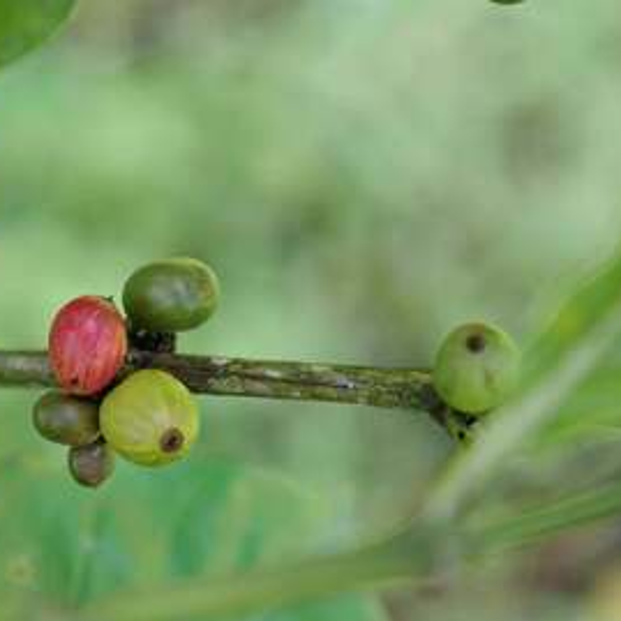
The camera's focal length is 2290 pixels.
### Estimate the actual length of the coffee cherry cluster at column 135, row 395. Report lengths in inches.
About 1.3 inches.

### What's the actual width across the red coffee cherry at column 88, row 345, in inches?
About 0.4 inches across.

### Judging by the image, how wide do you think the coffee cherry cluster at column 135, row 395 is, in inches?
The coffee cherry cluster at column 135, row 395: about 0.9 inches.

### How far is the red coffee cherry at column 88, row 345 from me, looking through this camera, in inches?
The camera is 12.0 inches from the red coffee cherry at column 88, row 345.

